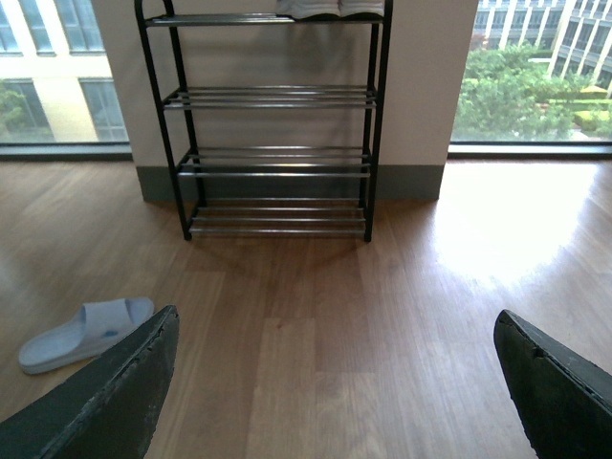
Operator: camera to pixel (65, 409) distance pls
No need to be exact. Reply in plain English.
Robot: It's 6 cm away.
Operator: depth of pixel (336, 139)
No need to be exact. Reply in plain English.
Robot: Its depth is about 115 cm.
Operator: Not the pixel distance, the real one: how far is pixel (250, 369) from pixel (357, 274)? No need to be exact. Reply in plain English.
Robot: Straight line: 34 cm.
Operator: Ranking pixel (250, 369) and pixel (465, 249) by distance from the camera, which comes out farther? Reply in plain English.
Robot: Pixel (465, 249) sits farther back.
